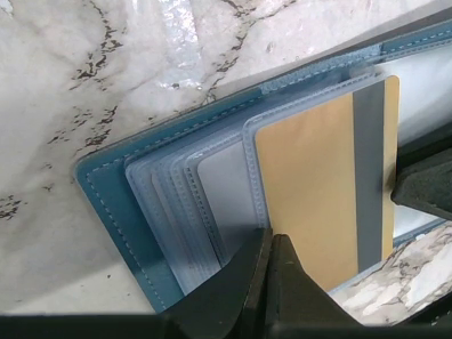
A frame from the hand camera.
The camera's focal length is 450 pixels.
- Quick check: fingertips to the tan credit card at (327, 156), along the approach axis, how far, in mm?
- 21 millimeters
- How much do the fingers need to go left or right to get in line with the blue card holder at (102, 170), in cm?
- Left: 4.4 centimeters
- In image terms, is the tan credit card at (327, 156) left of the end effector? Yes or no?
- No
